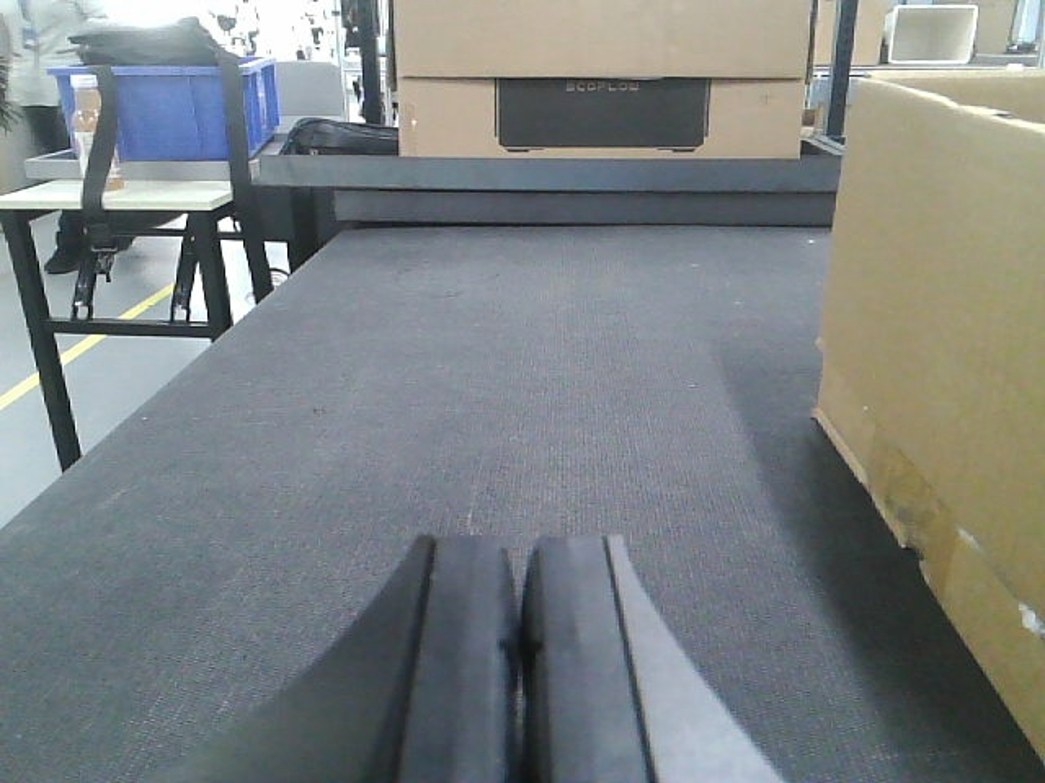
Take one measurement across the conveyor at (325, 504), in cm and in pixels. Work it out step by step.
Real size ≈ 44.1 cm
Edges: (31, 504), (871, 504)
Size in pixels = 871 - 31 = 840 px
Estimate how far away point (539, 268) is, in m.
0.85
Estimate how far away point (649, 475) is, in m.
0.45
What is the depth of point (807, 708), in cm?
29.6
